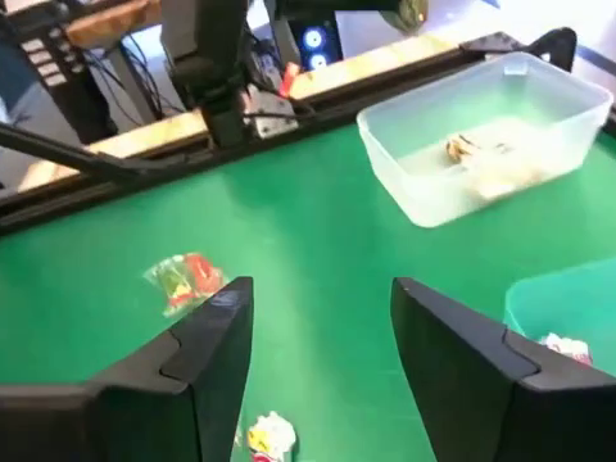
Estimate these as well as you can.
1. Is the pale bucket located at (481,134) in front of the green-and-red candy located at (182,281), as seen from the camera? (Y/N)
N
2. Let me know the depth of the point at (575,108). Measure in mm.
376 mm
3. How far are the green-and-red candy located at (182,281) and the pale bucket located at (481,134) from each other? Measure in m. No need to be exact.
0.34 m
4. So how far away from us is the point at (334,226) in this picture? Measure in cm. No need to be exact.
40 cm
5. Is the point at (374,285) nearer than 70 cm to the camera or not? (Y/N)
Y
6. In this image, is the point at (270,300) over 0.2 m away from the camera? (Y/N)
Y
